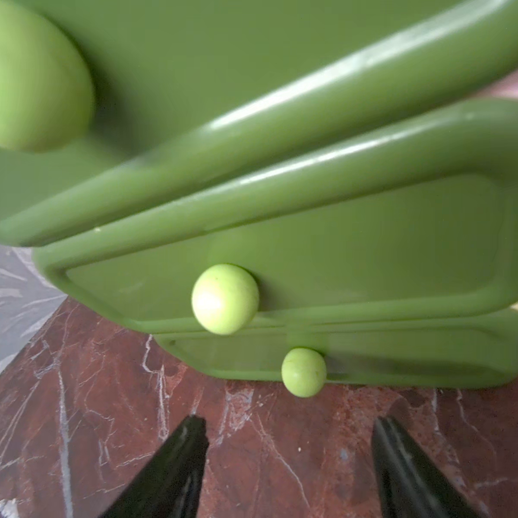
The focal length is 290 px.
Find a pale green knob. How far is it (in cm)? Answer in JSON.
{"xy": [226, 292], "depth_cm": 9.9}
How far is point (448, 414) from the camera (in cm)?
15.2
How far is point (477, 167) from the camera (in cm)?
6.2
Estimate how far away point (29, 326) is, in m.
0.465
